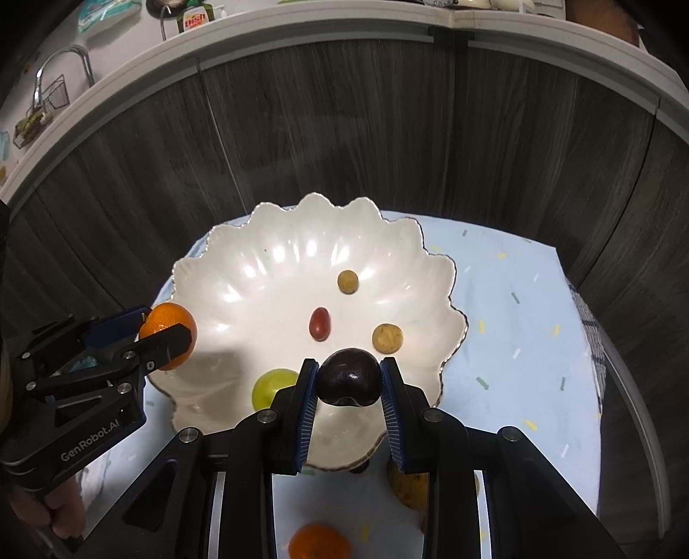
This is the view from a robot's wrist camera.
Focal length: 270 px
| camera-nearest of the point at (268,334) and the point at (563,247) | The point at (268,334). |
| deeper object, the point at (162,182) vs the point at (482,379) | The point at (162,182). |
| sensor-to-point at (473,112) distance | 363 millimeters. |
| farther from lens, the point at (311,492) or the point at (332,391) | The point at (311,492). |
